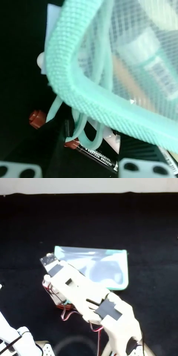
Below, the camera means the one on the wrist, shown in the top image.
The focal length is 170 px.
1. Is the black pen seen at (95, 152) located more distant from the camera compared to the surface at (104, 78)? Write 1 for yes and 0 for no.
1
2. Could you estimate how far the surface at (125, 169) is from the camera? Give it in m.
0.075 m.
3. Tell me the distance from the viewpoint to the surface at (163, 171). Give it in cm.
7.4 cm.
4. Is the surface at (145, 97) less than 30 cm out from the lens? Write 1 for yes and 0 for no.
1
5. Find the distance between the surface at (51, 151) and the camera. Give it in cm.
8.8 cm.
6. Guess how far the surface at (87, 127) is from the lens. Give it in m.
0.133 m.
